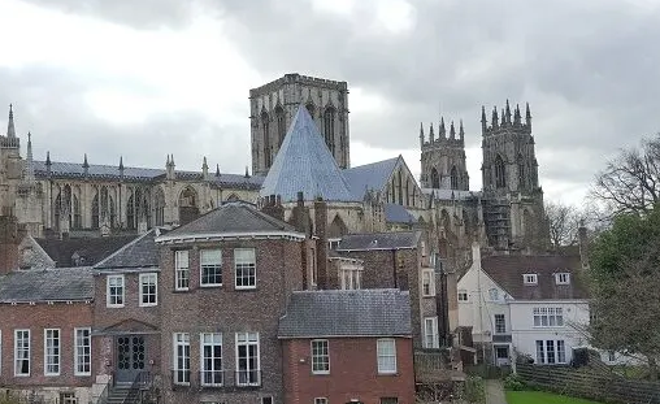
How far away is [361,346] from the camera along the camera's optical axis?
3175 cm

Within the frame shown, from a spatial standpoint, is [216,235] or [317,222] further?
[317,222]

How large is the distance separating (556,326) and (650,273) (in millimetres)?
14442

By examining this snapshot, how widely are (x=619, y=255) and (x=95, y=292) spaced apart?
26.0 meters

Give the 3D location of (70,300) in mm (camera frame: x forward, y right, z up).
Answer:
(37956, -12107, -4618)

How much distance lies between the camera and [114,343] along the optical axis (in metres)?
36.6

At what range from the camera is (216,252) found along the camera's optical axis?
32479 millimetres

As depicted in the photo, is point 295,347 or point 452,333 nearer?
point 295,347

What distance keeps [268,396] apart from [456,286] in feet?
85.7

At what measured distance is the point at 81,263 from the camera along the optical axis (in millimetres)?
49892

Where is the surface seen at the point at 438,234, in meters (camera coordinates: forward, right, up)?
(73.40, 9.52, -2.87)

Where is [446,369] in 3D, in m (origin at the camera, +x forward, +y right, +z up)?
(36.20, 5.04, -7.29)

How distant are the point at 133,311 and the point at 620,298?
22.4 meters

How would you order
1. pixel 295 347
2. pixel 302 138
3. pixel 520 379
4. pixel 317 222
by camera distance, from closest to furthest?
pixel 295 347 < pixel 317 222 < pixel 520 379 < pixel 302 138

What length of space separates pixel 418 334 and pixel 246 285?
1494 centimetres

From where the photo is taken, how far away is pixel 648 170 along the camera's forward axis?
196 feet

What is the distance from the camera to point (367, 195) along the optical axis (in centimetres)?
6392

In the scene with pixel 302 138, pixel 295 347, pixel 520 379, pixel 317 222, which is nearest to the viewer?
pixel 295 347

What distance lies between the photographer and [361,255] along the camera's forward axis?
1747 inches

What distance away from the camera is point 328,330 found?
31.8 m

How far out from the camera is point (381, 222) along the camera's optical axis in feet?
210

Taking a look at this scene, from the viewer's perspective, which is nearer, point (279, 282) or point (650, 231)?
point (279, 282)

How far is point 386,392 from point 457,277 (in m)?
28.4
